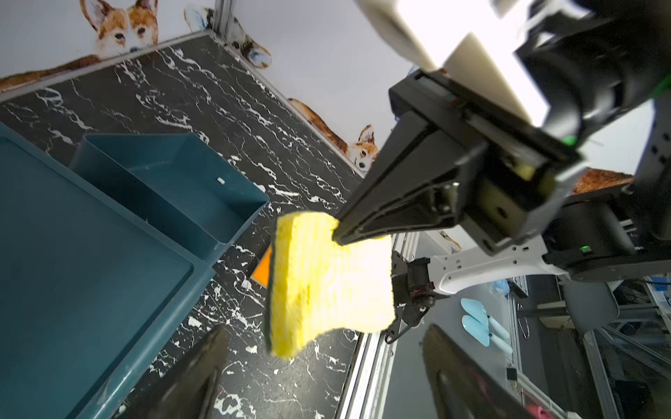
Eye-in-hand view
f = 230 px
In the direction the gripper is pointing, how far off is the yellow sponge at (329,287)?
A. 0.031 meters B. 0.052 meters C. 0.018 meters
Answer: A.
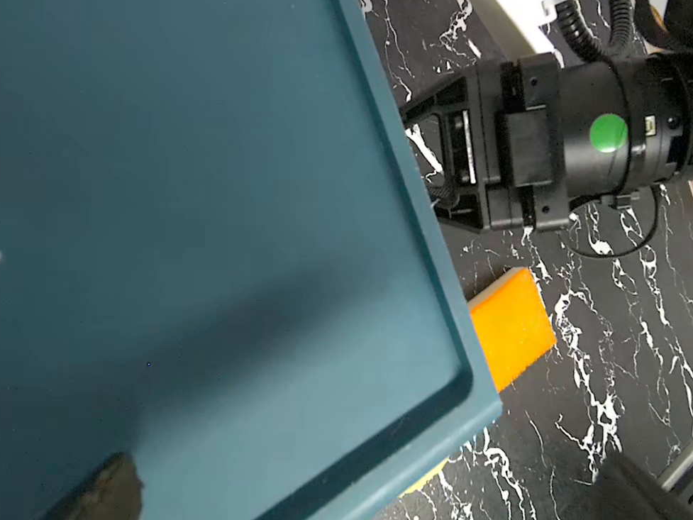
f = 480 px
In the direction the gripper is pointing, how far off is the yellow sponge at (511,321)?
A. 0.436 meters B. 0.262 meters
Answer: B.
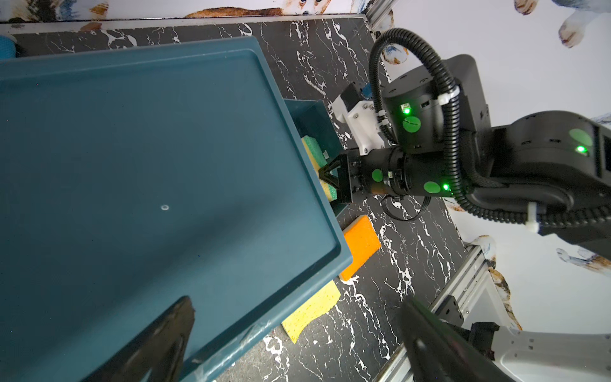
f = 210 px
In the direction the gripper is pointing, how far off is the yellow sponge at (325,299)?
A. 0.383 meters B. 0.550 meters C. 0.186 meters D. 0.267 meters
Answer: C.
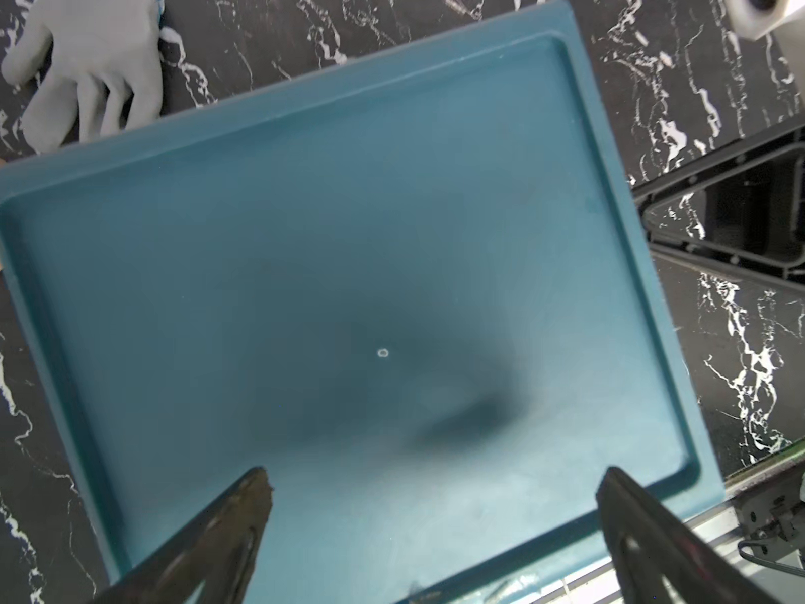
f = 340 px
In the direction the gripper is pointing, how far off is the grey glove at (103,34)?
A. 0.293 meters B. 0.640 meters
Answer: A.
